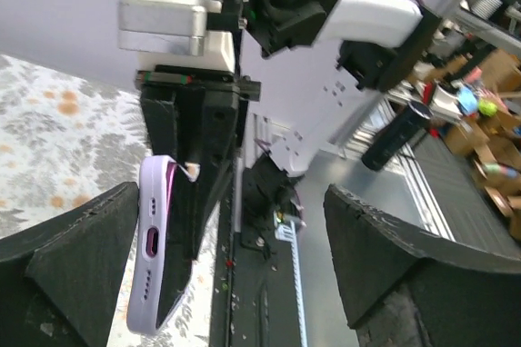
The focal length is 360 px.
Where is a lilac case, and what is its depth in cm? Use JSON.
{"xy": [157, 169], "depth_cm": 15.0}
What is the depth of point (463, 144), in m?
2.983
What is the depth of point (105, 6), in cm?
76.9
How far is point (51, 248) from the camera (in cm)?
7.9
